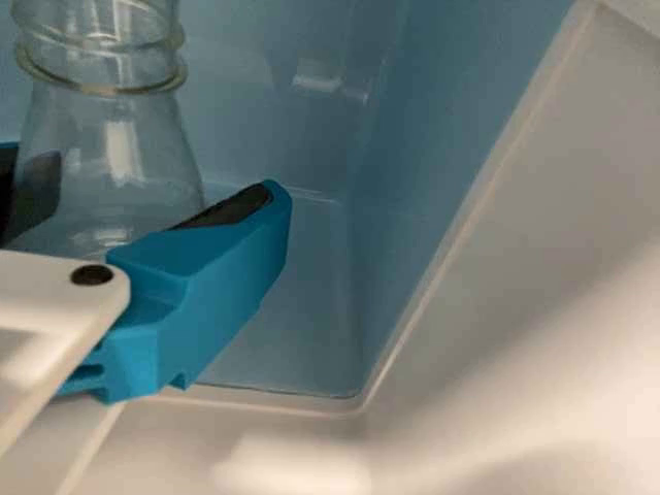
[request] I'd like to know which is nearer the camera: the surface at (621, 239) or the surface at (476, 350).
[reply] the surface at (621, 239)
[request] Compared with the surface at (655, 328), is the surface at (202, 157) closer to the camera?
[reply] no
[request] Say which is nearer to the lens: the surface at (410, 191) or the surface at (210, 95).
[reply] the surface at (410, 191)
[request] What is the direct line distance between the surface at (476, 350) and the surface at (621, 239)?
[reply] 46mm
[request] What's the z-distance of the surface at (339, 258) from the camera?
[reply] 243mm
